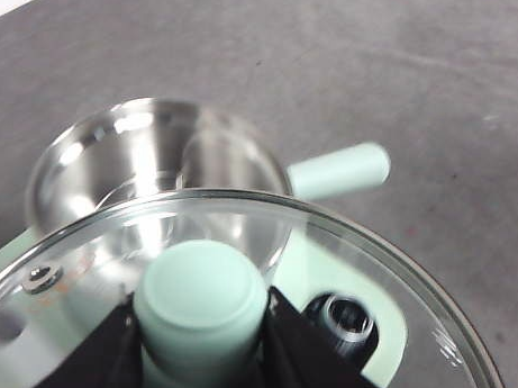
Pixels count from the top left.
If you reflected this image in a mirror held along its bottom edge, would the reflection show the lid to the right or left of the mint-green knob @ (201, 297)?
left
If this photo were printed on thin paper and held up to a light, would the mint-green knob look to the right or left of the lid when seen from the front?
right
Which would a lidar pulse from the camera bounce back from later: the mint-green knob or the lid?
the lid
